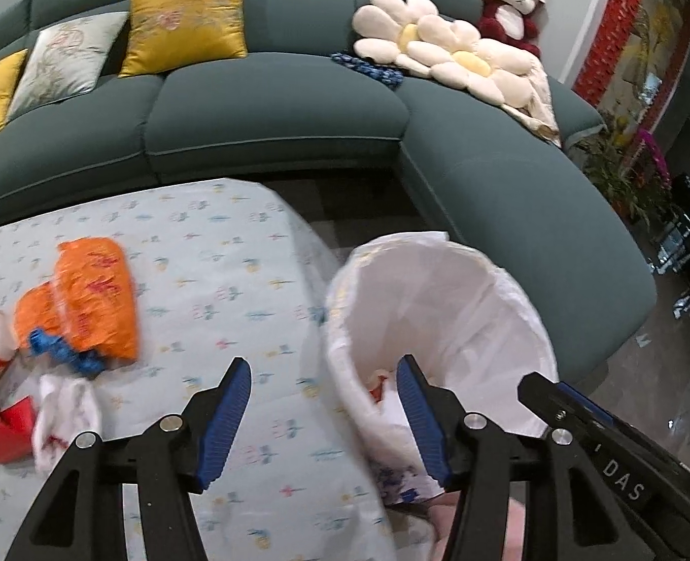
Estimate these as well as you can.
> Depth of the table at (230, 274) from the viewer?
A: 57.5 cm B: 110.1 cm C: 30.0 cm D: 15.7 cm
C
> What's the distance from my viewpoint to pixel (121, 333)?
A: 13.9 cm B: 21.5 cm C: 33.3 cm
B
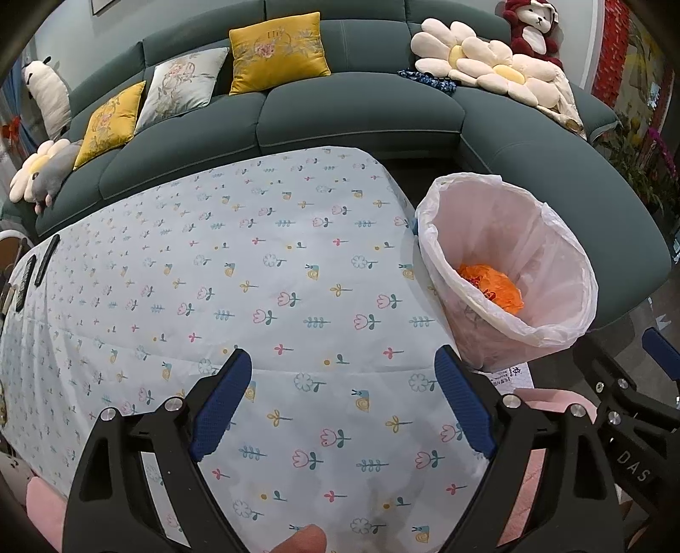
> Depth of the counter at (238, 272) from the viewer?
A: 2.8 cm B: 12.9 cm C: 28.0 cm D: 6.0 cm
C
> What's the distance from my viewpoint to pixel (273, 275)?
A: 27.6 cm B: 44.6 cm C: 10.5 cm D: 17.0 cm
A
